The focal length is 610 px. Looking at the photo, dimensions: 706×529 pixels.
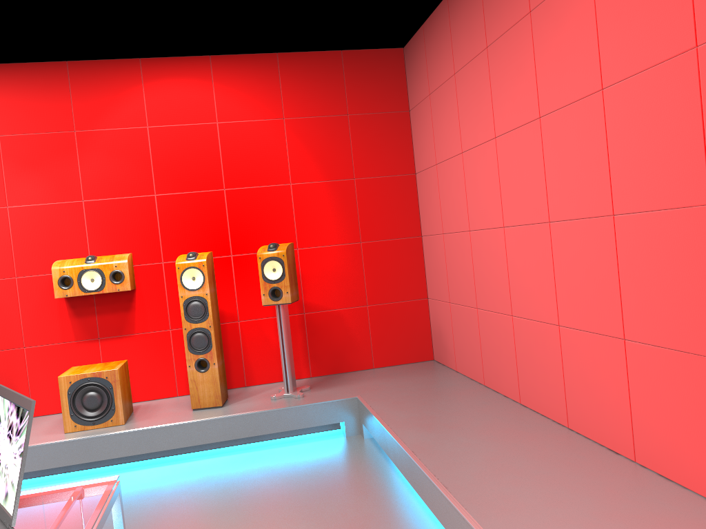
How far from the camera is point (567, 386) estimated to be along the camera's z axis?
292 cm

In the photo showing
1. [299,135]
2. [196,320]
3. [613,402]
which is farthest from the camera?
[299,135]

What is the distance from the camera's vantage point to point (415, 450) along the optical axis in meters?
2.87

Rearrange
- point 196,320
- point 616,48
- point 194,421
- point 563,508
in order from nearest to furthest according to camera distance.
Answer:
point 563,508, point 616,48, point 194,421, point 196,320

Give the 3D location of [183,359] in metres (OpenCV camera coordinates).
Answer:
(-1.26, 0.70, 4.53)

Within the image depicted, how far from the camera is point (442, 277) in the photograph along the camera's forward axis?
4.51m

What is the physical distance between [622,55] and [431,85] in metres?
2.14

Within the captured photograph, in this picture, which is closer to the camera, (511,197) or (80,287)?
(511,197)

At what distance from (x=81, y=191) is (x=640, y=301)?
12.2ft

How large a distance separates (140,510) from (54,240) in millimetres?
2154

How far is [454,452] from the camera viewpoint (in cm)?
278

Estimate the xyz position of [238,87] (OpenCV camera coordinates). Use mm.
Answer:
(-861, -1332, 4588)

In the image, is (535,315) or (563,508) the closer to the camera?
(563,508)

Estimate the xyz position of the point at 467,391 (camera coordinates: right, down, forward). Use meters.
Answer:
(0.72, 0.80, 3.84)

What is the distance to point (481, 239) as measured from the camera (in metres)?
3.73

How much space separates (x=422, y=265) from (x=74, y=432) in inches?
108

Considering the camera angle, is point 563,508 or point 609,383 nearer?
point 563,508

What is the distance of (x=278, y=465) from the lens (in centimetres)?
356

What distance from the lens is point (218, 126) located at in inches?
180

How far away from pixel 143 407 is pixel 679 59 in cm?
382

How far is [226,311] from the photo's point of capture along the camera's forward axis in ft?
15.1

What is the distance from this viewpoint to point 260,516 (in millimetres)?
2898

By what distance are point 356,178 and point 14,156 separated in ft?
8.05
